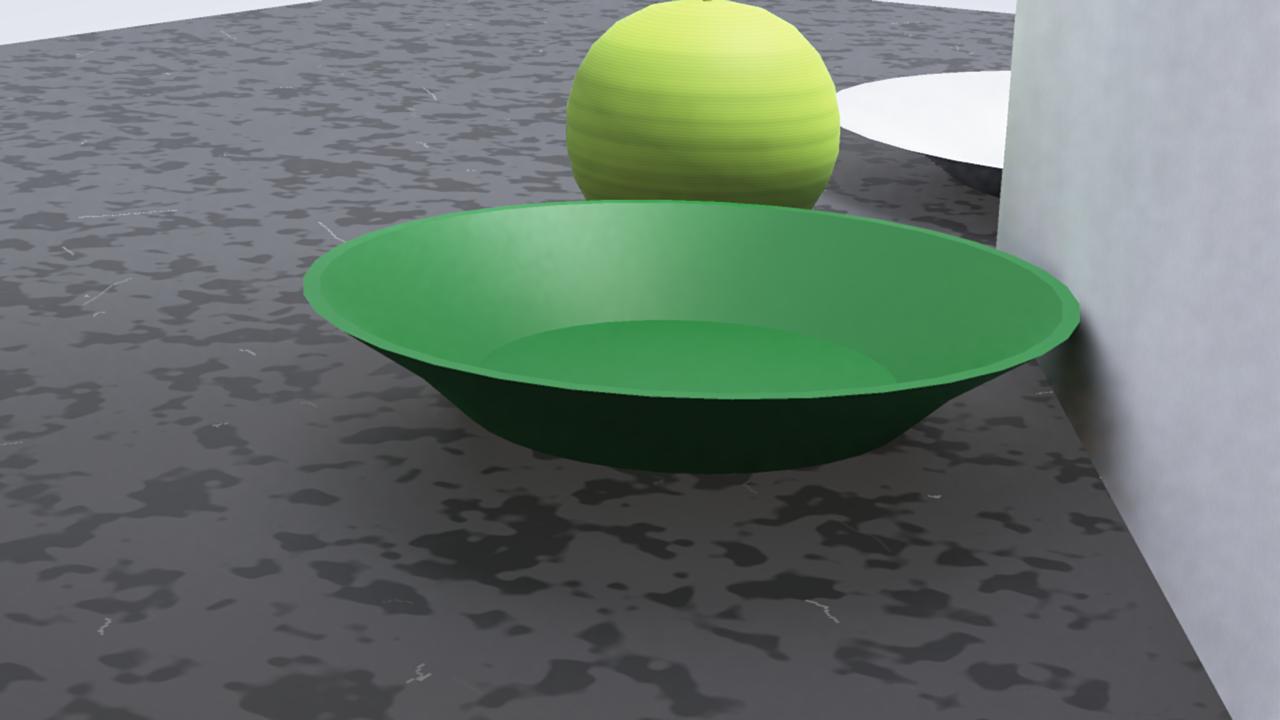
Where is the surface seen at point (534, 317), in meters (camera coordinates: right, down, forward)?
(-0.021, -0.009, 0.412)

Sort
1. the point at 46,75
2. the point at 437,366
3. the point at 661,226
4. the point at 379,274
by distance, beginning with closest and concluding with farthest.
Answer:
the point at 437,366
the point at 379,274
the point at 661,226
the point at 46,75

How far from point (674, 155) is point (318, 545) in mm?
175

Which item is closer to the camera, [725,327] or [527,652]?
[527,652]

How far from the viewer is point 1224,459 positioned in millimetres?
270

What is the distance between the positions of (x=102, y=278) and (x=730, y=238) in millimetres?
140

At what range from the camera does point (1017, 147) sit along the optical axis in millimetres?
449

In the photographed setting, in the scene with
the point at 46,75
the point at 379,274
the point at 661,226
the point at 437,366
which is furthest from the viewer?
the point at 46,75

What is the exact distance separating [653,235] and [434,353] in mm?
76

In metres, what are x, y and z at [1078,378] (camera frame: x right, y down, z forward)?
(0.079, 0.003, 0.371)

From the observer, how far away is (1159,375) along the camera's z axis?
0.31 metres

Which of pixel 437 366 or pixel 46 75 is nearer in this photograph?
pixel 437 366

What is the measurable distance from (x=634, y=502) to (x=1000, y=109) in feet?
1.17

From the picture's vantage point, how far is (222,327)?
1.379 feet

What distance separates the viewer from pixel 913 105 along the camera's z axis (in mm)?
635

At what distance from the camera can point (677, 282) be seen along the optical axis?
0.43 meters

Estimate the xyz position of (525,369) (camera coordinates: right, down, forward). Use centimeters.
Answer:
(-2.2, 0.2, 38.5)

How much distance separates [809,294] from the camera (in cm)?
42.2

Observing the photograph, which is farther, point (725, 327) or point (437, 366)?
point (725, 327)

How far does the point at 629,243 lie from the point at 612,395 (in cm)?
12.5

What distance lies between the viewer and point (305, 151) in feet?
1.97

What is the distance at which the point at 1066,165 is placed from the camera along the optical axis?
1.281 feet

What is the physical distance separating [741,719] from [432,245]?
0.18 metres
